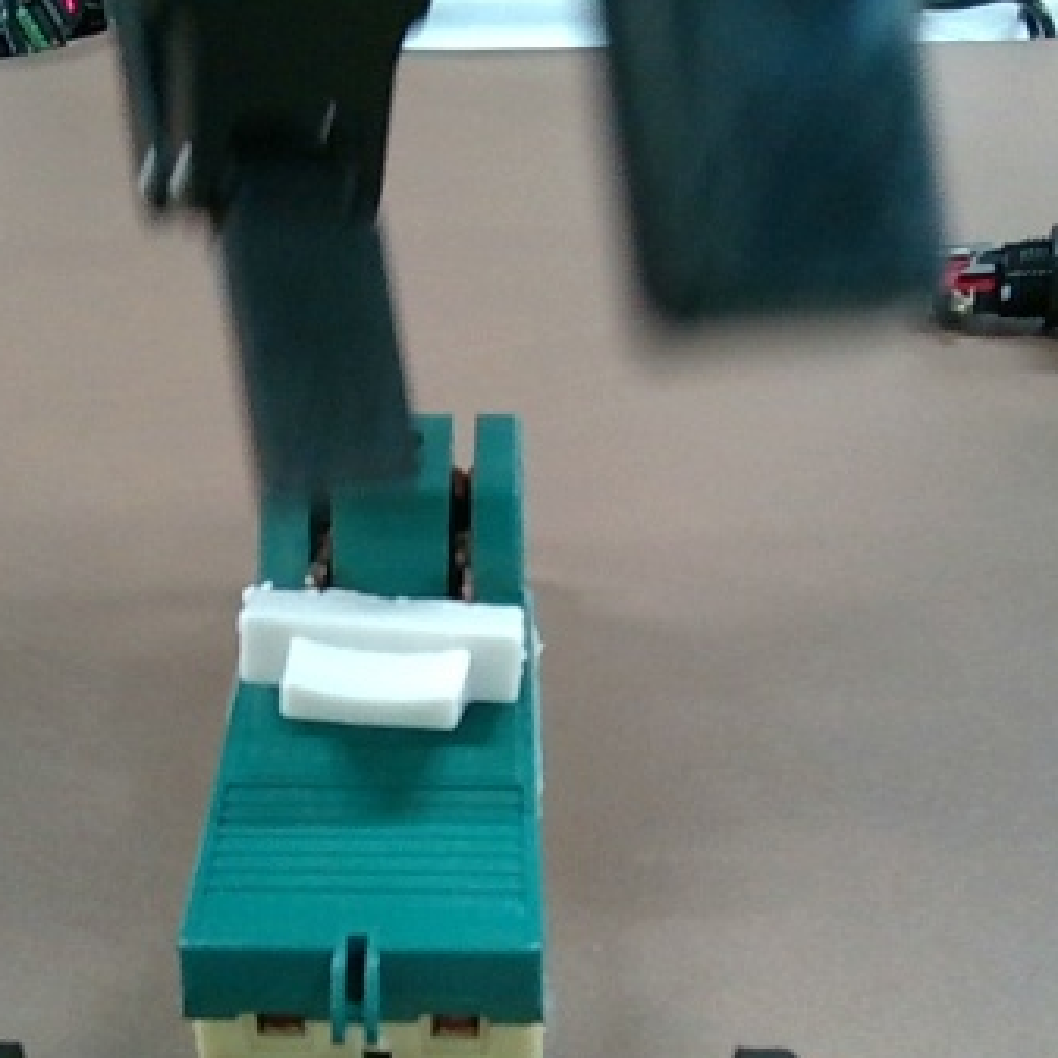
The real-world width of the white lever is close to 0.4 inches.
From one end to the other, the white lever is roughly 1.0 inches.
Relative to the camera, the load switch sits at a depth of 6.0 inches.
